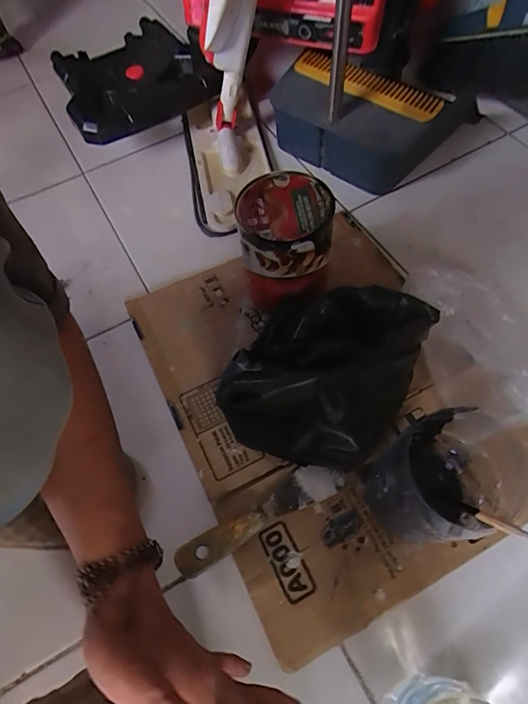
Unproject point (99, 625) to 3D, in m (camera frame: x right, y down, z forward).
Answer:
(-0.093, 0.155, 0.239)

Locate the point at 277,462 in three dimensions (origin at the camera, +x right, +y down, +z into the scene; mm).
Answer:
(13, 112, 428)

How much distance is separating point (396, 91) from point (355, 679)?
2.279 ft

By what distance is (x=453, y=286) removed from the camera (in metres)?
0.49

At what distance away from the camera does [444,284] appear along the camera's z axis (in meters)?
0.48

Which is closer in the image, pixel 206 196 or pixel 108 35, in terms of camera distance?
pixel 206 196

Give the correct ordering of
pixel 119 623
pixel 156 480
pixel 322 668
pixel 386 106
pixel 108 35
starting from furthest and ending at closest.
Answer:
pixel 108 35 > pixel 386 106 > pixel 156 480 > pixel 322 668 > pixel 119 623

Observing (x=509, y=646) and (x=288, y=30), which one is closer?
(x=509, y=646)

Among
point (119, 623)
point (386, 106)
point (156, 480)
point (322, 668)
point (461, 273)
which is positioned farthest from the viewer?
point (386, 106)

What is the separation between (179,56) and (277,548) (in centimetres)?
73.4

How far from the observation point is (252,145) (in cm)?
65.6

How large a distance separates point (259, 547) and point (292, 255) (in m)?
0.28

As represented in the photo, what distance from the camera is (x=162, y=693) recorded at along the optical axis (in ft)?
0.69

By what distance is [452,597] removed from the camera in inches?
14.93

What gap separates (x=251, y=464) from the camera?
0.43 metres

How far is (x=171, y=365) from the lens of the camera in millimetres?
487

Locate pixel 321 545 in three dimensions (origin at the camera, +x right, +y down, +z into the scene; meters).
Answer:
(0.054, 0.180, 0.393)

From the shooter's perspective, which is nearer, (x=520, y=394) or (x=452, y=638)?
(x=452, y=638)

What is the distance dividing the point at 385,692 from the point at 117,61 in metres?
0.94

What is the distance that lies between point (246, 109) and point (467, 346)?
1.765ft

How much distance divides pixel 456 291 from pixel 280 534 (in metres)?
0.33

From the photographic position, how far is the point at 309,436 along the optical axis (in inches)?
15.79

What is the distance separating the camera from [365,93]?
0.59 meters
